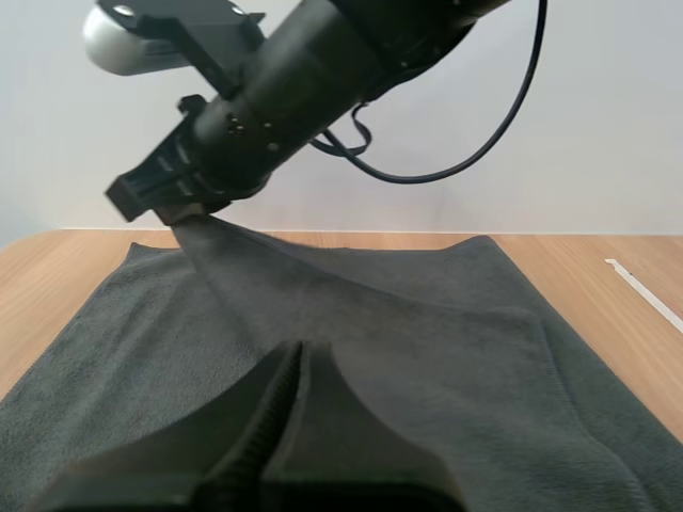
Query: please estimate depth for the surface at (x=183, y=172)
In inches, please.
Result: 9.5 in
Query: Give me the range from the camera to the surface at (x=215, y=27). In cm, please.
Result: 22.9 cm
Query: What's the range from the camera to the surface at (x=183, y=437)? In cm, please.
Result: 6.2 cm
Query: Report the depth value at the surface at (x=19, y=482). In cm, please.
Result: 22.5 cm
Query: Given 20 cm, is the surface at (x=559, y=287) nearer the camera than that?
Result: no
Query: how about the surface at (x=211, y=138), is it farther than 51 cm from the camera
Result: no
